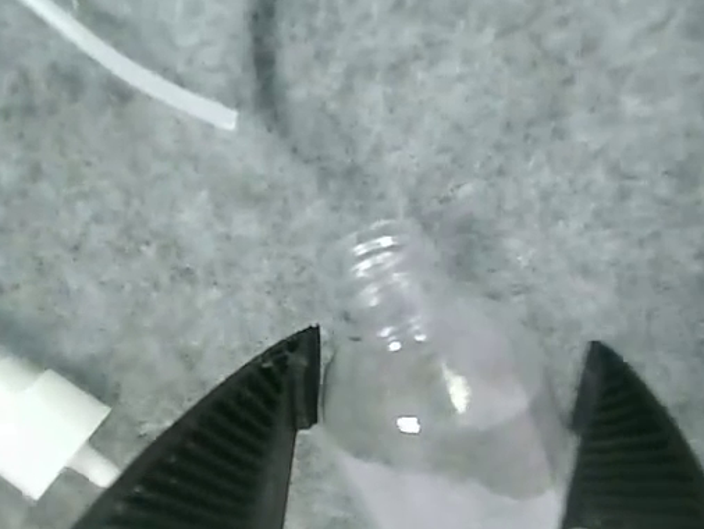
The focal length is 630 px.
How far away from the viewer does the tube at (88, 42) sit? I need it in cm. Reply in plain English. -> Close to 11.4 centimeters.
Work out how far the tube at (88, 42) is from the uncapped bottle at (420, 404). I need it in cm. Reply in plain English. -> My estimate is 8.9 centimeters.
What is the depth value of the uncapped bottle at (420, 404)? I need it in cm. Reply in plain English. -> The camera is 12.0 centimeters from the uncapped bottle at (420, 404).
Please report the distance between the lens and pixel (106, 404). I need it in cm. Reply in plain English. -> Around 15.3 centimeters.
